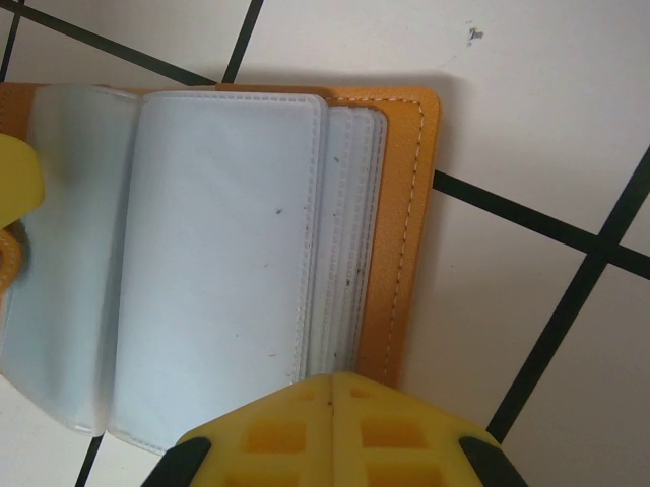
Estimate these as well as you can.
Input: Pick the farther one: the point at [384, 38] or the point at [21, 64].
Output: point at [21, 64]
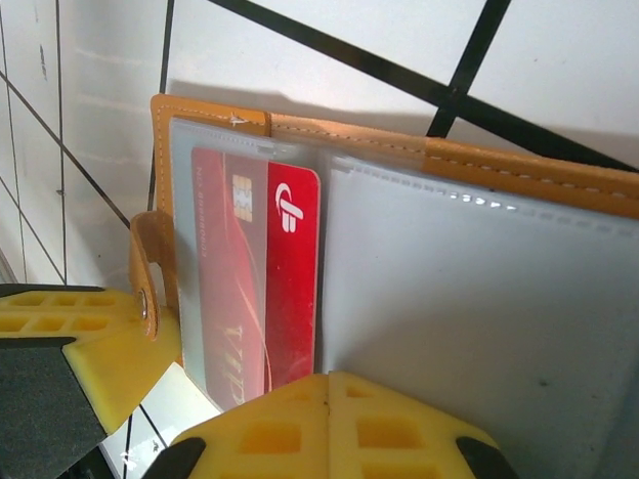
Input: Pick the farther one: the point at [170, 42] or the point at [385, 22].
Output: point at [170, 42]
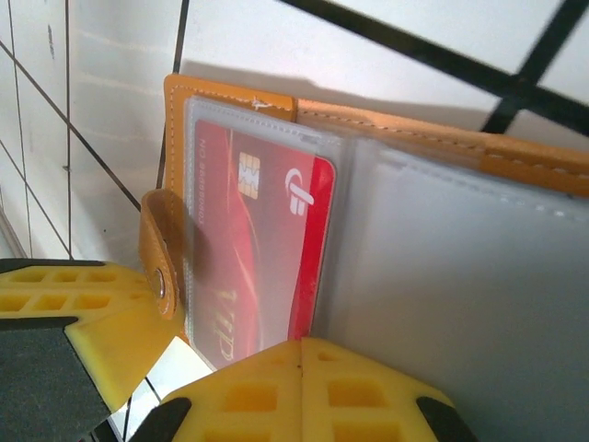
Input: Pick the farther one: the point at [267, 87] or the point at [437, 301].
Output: point at [267, 87]
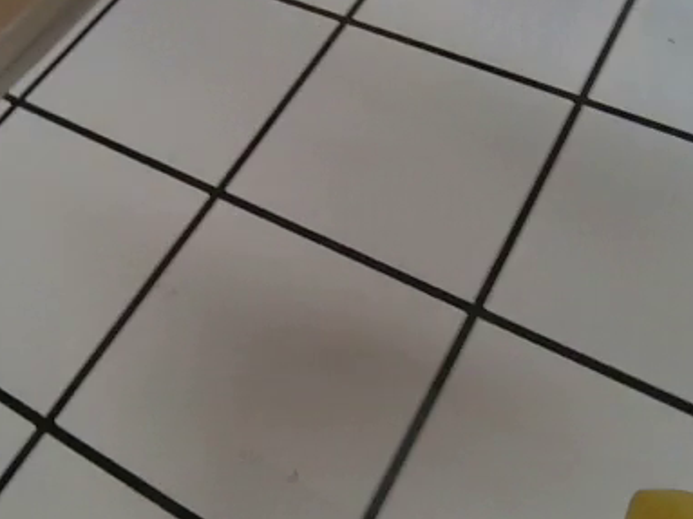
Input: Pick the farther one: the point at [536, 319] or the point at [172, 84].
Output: point at [172, 84]
